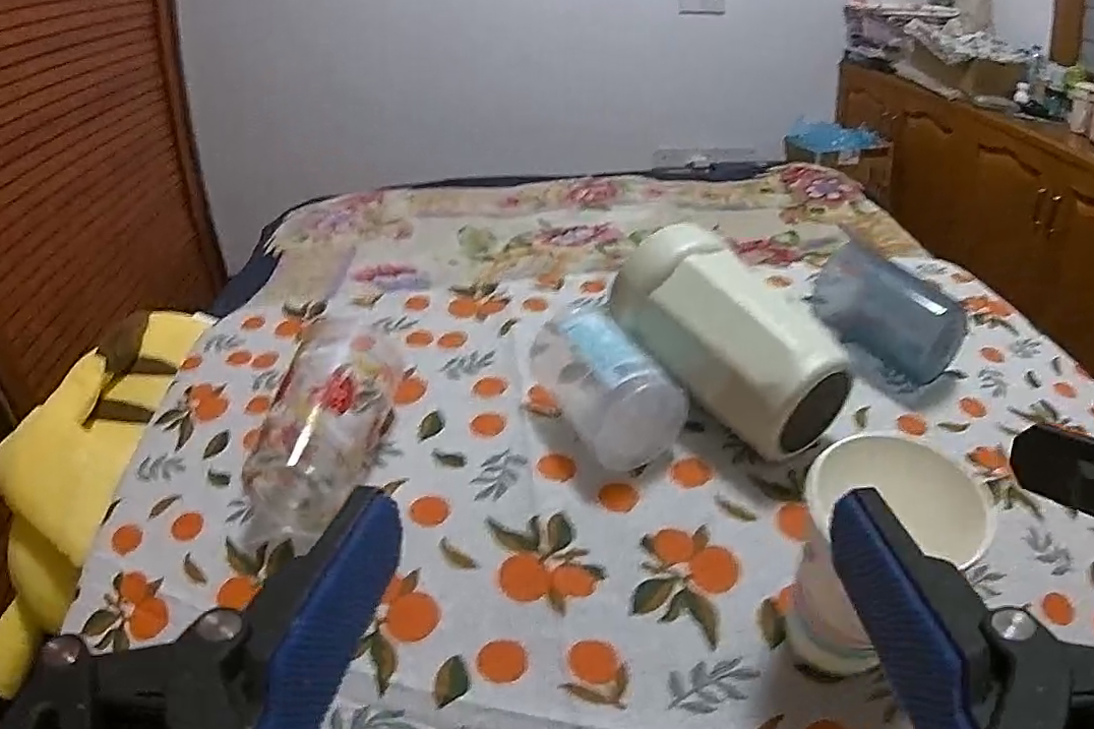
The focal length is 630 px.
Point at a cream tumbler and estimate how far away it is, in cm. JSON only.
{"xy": [736, 344], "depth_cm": 31.7}
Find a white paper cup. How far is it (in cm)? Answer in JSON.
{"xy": [935, 489], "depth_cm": 21.2}
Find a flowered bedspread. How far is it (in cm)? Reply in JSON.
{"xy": [584, 211], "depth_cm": 135.5}
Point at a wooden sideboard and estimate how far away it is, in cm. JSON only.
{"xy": [1051, 201], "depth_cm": 133.0}
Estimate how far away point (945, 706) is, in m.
0.061
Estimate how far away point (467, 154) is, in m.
2.168
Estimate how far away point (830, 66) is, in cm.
227.4
